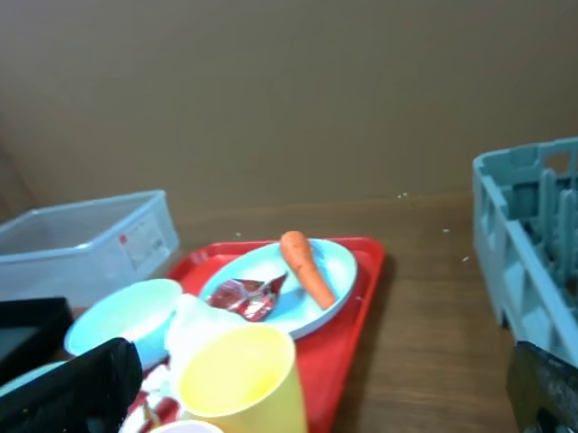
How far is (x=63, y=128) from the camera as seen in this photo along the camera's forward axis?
849 millimetres

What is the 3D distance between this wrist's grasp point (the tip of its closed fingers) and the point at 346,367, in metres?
0.242

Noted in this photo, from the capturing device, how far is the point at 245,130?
27.02 inches

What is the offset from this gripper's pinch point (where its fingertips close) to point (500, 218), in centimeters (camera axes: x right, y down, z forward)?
(16.3, -3.3, 20.7)

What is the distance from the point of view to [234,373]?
0.287 metres

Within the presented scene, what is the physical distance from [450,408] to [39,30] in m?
0.893

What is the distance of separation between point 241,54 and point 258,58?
0.029 meters

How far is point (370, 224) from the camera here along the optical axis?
1.839ft

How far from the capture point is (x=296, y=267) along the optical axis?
44.6 cm

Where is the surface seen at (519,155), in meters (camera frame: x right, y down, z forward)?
(0.249, -0.066, 0.401)

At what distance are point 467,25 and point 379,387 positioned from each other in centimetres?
45.5

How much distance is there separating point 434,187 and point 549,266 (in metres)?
0.270

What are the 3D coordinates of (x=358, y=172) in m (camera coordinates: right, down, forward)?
(0.116, -0.073, 0.641)

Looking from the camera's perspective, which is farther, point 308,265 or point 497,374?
point 308,265

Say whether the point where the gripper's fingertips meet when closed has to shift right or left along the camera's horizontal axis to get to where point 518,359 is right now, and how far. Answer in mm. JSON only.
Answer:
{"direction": "right", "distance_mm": 46}

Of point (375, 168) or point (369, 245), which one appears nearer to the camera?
point (369, 245)

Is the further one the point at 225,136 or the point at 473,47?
the point at 225,136

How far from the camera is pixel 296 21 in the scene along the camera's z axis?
0.568 metres

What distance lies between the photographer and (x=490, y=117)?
525 millimetres

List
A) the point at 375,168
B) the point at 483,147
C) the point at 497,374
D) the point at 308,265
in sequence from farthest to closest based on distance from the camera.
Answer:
the point at 375,168 → the point at 483,147 → the point at 308,265 → the point at 497,374

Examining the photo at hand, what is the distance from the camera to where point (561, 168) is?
411 mm

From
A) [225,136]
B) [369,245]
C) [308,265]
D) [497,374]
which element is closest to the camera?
[497,374]

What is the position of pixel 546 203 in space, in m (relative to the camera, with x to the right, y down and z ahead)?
(0.258, -0.013, 0.370)

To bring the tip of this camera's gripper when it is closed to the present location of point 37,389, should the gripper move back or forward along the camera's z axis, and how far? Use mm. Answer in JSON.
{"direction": "back", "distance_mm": 25}

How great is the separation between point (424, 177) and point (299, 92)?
0.785 ft

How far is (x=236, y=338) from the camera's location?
0.285 meters
